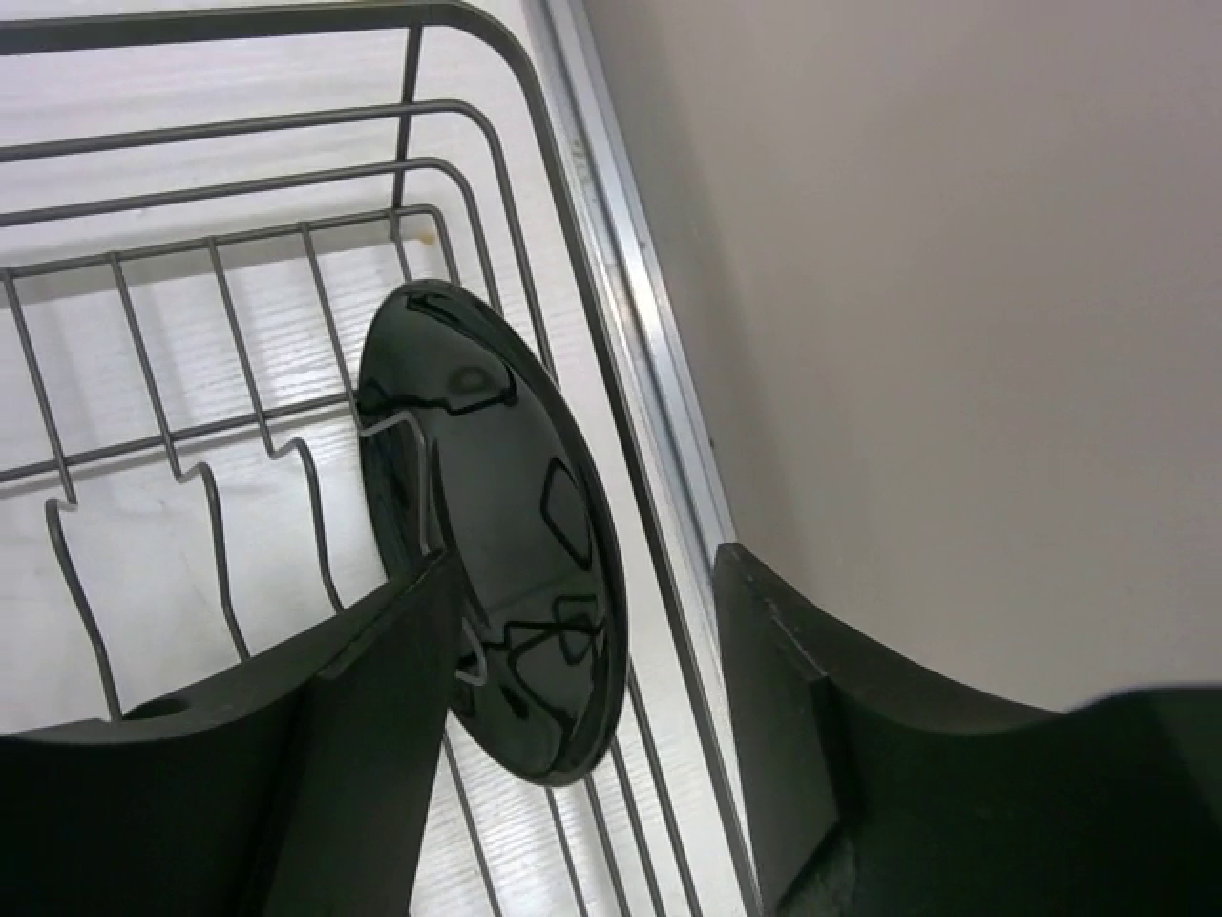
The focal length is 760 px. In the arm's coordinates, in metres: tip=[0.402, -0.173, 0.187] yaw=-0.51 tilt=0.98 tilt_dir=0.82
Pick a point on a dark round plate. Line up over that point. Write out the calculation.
Dark round plate: pixel (516, 501)
Where the gripper would land: (554, 555)
Offset right in the picture ≈ -0.006 m
Offset up in the picture ≈ 0.013 m
Picture right, in the arm's axes = (cos(yaw), sin(yaw)) = (cos(-0.51), sin(-0.51)) = (0.873, -0.488)
Picture up, in the arm's axes = (-sin(yaw), cos(yaw)) = (0.488, 0.873)
Move = offset right × picture right + offset up × picture up = -0.006 × (0.873, -0.488) + 0.013 × (0.488, 0.873) = (0.001, 0.014) m
Target = tip + move = (0.402, -0.173) + (0.001, 0.014) = (0.403, -0.159) m
Length of the move = √(0.001² + 0.014²) = 0.014 m
Lined up before the move (within 0.02 m)? 0.014 < 0.02, so yes
